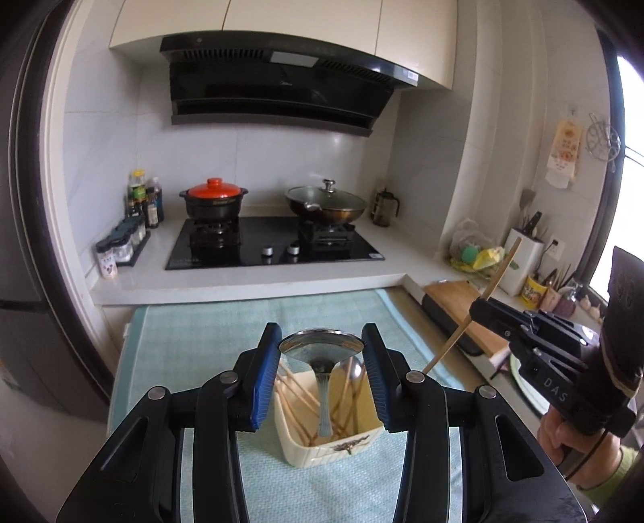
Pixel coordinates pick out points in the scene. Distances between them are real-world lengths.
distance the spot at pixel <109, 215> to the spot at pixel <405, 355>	105.3 centimetres
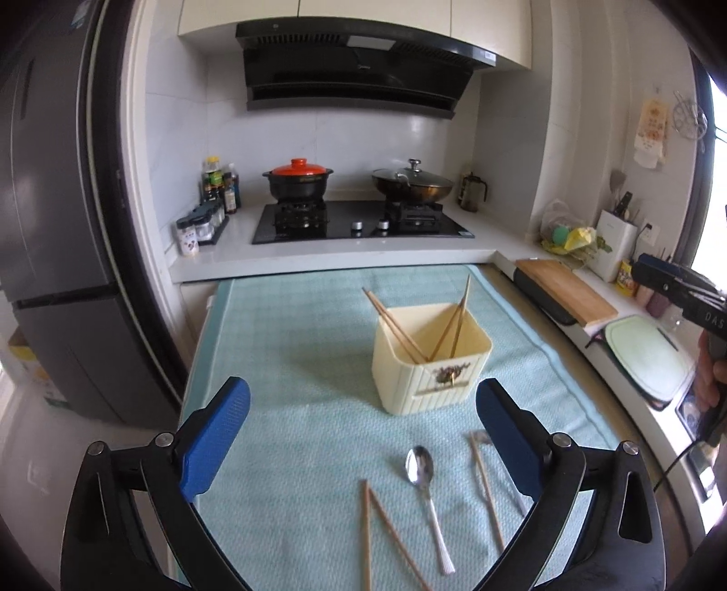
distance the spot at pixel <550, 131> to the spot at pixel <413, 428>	109.8 centimetres
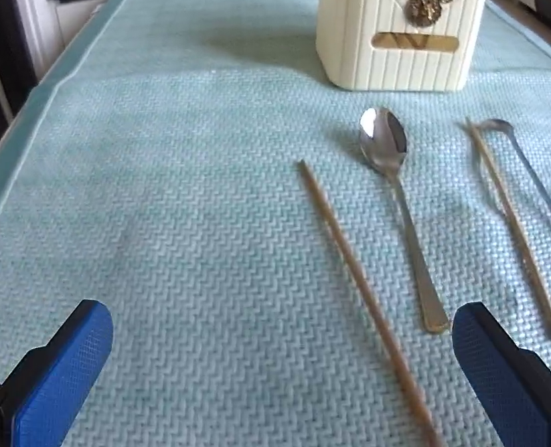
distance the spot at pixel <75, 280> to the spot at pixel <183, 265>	7.4 centimetres
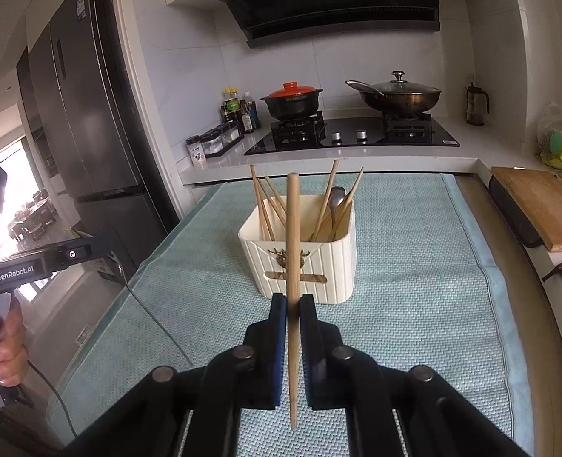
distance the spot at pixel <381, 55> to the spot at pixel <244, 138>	77.2 centimetres
